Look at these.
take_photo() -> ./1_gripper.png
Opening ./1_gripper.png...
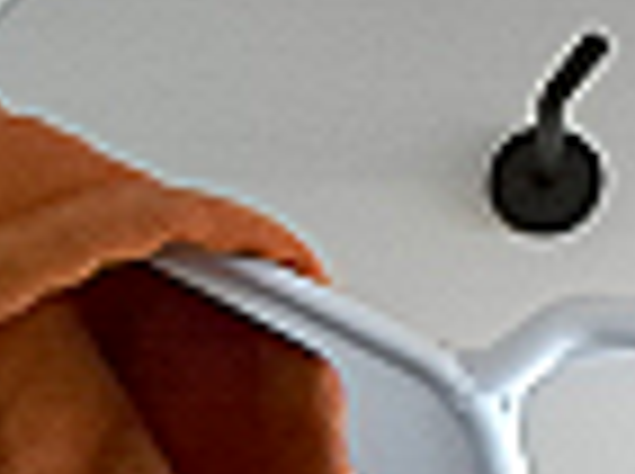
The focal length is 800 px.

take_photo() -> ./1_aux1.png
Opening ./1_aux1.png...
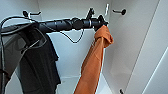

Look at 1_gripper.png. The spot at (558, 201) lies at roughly 297 mm from the camera.
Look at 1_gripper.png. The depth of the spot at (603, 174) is 297 mm.
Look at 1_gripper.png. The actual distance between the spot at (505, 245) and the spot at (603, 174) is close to 45 mm.
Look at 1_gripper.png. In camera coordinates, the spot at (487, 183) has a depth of 309 mm.
